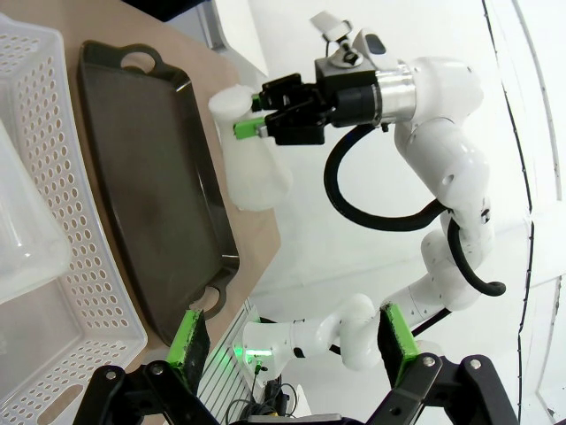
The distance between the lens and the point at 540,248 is 1694 mm.
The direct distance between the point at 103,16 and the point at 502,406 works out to 553 mm.
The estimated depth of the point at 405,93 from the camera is 347 mm.
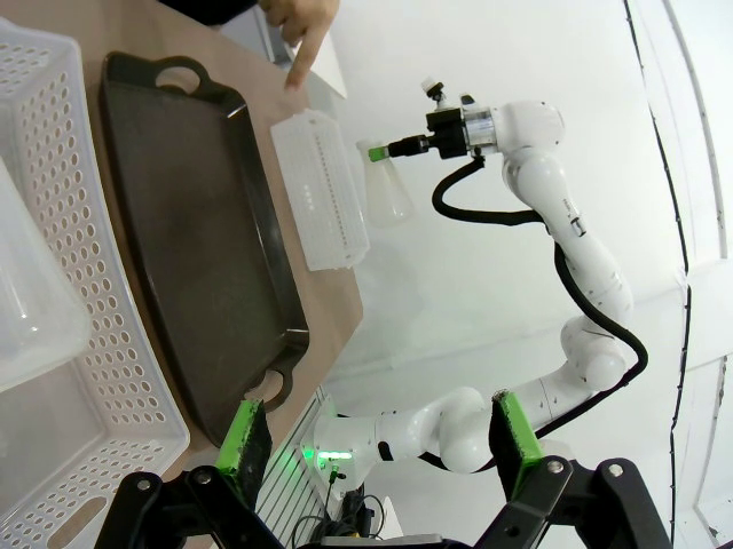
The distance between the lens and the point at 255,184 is 558 mm.
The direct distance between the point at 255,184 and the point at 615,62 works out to 1700 mm.
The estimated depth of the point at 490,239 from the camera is 1710 mm.
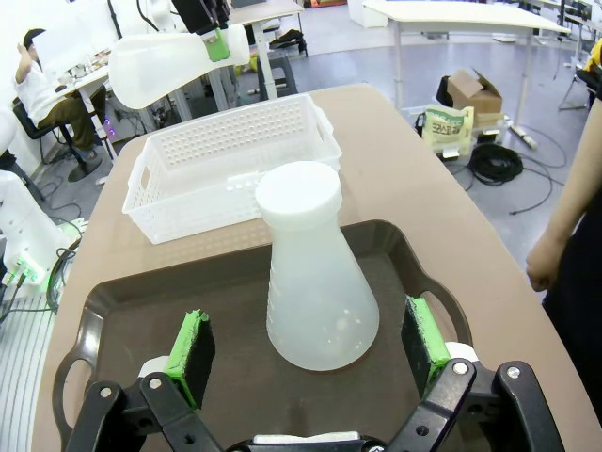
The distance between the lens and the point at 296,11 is 1896 mm.
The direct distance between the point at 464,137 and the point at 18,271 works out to 2054 mm.
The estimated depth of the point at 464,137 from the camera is 1742 mm.
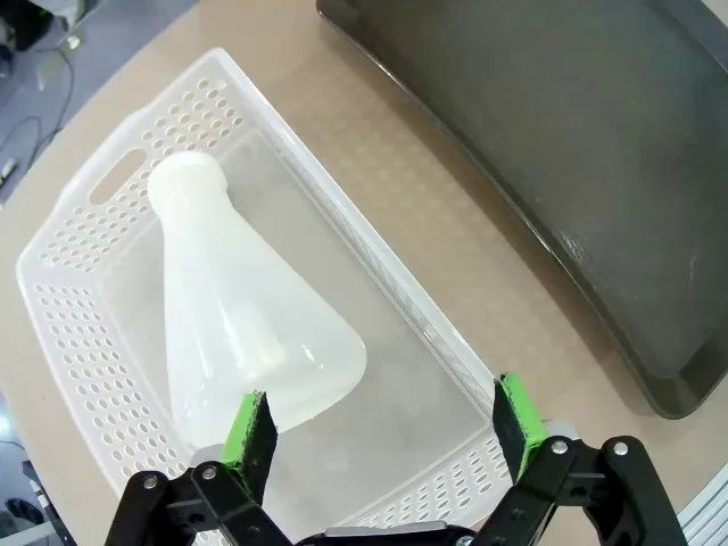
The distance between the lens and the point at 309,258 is 258 mm.
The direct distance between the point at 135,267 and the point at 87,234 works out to 47 mm.
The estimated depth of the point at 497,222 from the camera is 244 mm.
